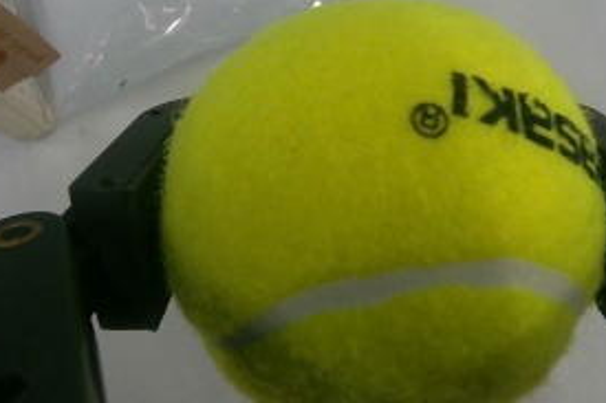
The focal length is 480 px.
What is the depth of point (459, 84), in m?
0.061
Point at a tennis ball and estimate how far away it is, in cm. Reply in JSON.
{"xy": [384, 205], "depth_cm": 5.7}
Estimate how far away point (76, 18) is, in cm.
15.9
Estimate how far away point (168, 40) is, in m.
0.155
